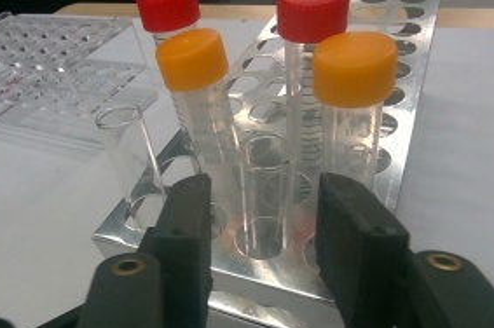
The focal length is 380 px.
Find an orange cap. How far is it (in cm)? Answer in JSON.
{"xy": [353, 65], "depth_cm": 8.9}
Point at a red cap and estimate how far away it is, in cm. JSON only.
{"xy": [313, 20], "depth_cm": 10.6}
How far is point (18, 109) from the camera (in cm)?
36.3
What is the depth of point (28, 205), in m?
0.276
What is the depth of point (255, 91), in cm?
18.8
